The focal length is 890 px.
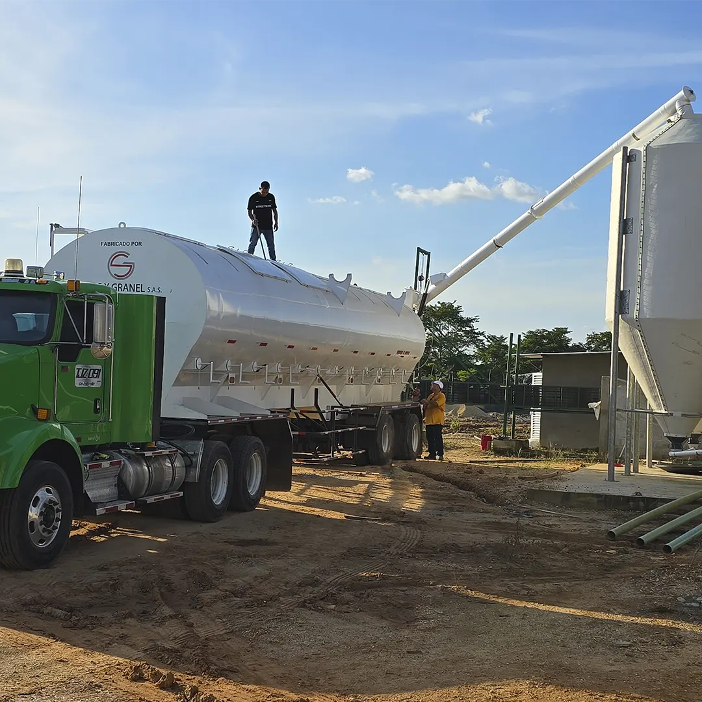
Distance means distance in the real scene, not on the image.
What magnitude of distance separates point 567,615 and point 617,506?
6491 millimetres

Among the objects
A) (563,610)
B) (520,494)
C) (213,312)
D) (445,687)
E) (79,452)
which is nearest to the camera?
(445,687)

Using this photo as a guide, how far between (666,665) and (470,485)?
31.9 feet

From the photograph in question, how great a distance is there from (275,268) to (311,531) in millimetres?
5187

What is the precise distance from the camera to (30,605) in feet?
23.5

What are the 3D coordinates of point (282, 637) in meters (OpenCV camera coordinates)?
(-0.50, 2.08, 6.48)

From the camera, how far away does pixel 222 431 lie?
484 inches

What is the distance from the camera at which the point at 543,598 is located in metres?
7.81

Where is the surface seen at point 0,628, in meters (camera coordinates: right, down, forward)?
(-2.58, 2.04, 6.57)

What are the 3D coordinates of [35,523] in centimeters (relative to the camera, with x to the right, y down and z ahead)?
(-292, 160, 825)

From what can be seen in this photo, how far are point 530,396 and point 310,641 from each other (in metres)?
17.8

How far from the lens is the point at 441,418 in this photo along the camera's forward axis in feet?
68.2

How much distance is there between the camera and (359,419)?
1819 centimetres

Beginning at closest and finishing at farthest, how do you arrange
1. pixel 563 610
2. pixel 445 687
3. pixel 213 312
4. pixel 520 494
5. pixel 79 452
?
pixel 445 687, pixel 563 610, pixel 79 452, pixel 213 312, pixel 520 494

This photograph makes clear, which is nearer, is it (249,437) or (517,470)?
(249,437)

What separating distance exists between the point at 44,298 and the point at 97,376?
3.66 feet

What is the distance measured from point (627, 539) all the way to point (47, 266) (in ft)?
27.8

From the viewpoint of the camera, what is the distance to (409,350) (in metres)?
20.9

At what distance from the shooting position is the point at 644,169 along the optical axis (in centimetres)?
1405

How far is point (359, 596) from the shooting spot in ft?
25.3

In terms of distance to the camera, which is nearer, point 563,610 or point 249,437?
point 563,610

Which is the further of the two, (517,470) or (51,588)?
(517,470)

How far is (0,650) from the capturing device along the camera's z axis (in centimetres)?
604
